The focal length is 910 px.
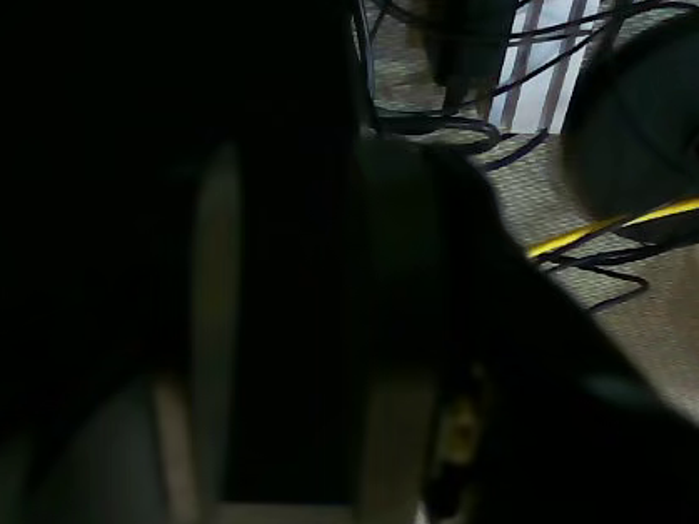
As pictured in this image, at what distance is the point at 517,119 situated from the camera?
2.337 ft

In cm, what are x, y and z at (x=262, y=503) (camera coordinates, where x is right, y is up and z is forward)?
(-2.3, -6.3, 23.7)

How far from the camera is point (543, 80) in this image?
2.258 ft

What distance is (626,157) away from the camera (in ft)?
2.39

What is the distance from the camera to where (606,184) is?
74.5 centimetres

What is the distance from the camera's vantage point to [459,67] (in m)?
0.66

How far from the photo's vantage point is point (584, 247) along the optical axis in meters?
0.78

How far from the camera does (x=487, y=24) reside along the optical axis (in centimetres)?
63.2

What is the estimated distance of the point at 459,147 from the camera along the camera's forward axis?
0.72m

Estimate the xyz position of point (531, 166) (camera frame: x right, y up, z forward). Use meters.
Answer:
(0.149, 0.079, 0.755)

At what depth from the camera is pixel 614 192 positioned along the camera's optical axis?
2.450 ft
